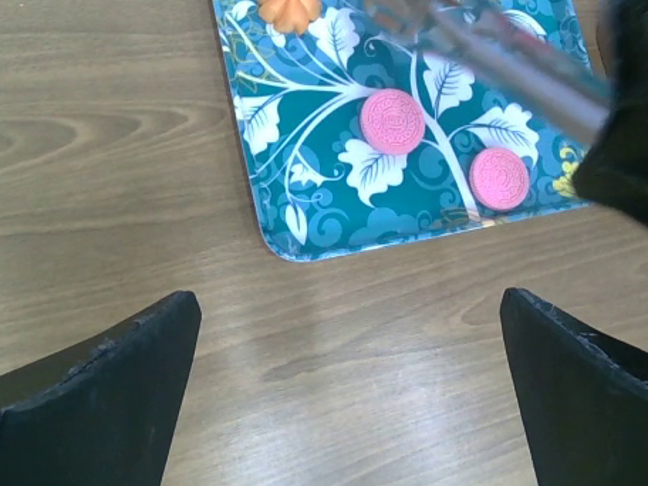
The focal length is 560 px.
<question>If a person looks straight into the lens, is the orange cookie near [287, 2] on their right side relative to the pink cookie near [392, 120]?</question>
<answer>yes</answer>
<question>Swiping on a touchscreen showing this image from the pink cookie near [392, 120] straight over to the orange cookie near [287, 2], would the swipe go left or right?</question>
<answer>left</answer>
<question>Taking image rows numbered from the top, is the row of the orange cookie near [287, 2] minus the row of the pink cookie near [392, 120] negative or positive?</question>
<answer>negative</answer>
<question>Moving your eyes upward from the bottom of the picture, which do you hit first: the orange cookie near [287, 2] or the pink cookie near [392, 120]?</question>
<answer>the pink cookie</answer>
